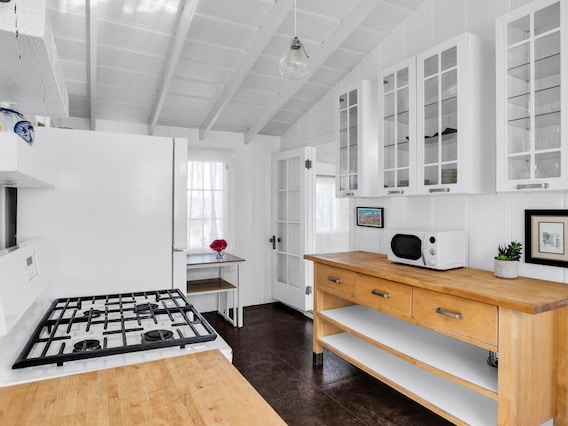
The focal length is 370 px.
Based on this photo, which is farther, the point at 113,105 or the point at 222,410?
the point at 113,105

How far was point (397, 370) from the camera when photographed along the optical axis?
239cm

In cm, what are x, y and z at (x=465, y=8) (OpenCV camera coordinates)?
(125, -141, 253)

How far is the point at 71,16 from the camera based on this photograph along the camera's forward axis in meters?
2.49

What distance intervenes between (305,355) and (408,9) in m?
3.02

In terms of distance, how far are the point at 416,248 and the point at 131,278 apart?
175 cm

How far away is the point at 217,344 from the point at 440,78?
2.11 metres

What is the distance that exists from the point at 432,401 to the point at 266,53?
290cm

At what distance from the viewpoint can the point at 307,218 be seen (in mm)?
4324

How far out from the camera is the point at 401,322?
8.95 feet

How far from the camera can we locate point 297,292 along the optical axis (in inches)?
176

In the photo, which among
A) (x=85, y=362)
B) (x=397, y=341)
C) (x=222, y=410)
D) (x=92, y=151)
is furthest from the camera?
(x=397, y=341)

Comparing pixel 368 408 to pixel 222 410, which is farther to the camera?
pixel 368 408

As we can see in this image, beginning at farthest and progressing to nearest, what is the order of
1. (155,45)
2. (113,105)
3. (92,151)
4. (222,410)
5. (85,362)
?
(113,105)
(155,45)
(92,151)
(85,362)
(222,410)

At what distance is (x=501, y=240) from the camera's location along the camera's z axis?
230 cm

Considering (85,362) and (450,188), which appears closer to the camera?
(85,362)

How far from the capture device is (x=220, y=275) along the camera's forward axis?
464 cm

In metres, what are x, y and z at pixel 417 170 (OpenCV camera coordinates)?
(0.91, -0.29, 2.50)

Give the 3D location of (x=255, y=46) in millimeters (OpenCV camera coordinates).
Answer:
(-226, -1315, 2887)

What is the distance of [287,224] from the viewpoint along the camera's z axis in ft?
15.5

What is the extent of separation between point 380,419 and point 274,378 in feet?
2.86

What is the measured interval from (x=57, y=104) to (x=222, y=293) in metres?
3.33

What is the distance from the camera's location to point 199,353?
3.73 ft
